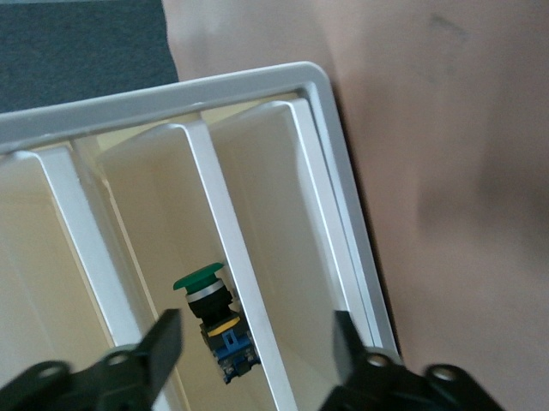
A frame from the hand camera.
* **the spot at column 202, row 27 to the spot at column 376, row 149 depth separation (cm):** 18
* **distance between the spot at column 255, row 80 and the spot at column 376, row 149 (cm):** 8
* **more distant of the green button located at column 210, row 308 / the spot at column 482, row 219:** green button located at column 210, row 308
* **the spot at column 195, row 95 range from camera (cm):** 16
